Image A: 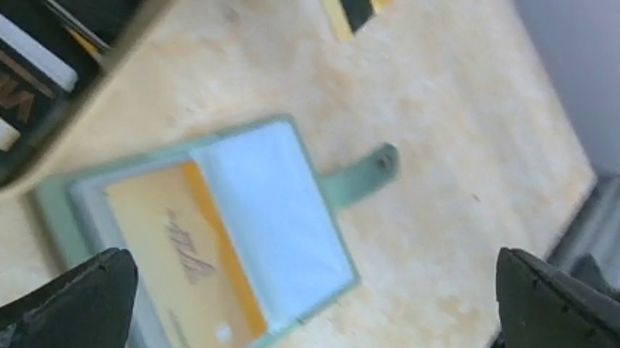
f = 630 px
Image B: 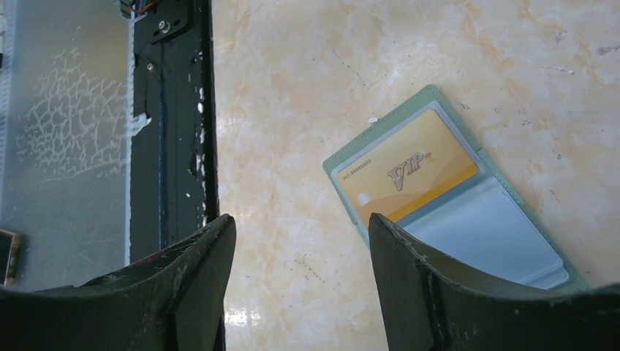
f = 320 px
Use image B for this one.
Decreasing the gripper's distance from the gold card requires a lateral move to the right.
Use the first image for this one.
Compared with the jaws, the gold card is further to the left in the image.
